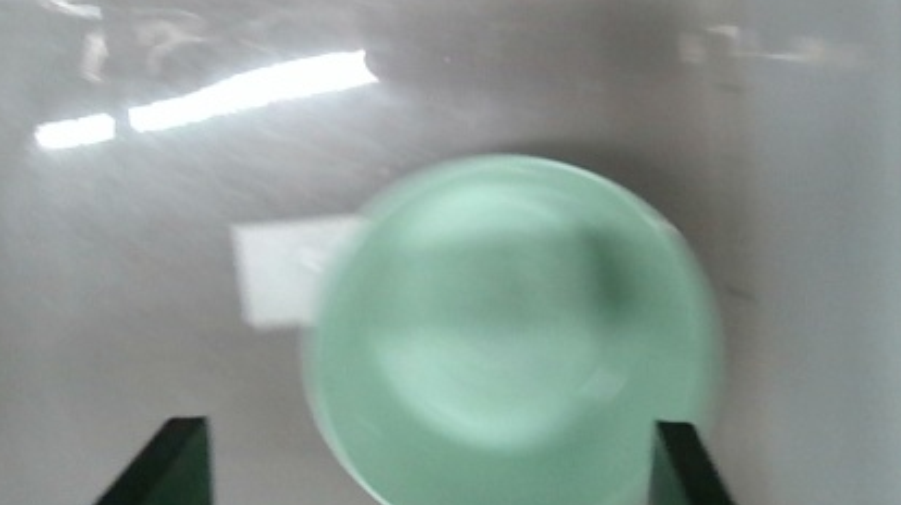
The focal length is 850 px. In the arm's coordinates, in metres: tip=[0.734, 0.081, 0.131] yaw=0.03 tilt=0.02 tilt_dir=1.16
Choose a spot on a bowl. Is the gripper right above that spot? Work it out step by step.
Bowl: pixel (514, 349)
Going straight down, the gripper lands at: (451, 312)
Error right in the image ≈ 0.022 m
Error up in the image ≈ -0.015 m
Image right, in the arm's axes = (cos(yaw), sin(yaw)) = (cos(0.03), sin(0.03)) = (1.000, 0.030)
Image up, in the arm's axes = (-sin(yaw), cos(yaw)) = (-0.030, 1.000)
Move = error right · image right + error up · image up = 0.022 · (1.000, 0.030) + (-0.015) · (-0.030, 1.000) = (0.022, -0.014) m
New position = tip + move = (0.734, 0.081) + (0.022, -0.014) = (0.756, 0.067) m
Distance to move = √(0.022² + (-0.014)²) = 0.026 m
Lined up (within 0.02 m)? 0.026 ≥ 0.02, so no
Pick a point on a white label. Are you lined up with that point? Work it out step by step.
White label: pixel (273, 275)
Going straight down, the gripper lands at: (451, 312)
Error right in the image ≈ -0.062 m
Error up in the image ≈ 0.015 m
Image right, in the arm's axes = (cos(yaw), sin(yaw)) = (cos(0.03), sin(0.03)) = (1.000, 0.030)
Image up, in the arm's axes = (-sin(yaw), cos(yaw)) = (-0.030, 1.000)
Move = error right · image right + error up · image up = -0.062 · (1.000, 0.030) + 0.015 · (-0.030, 1.000) = (-0.062, 0.013) m
New position = tip + move = (0.734, 0.081) + (-0.062, 0.013) = (0.672, 0.094) m
Distance to move = √((-0.062)² + 0.013²) = 0.063 m
Lined up (within 0.02 m)? 0.063 ≥ 0.02, so no
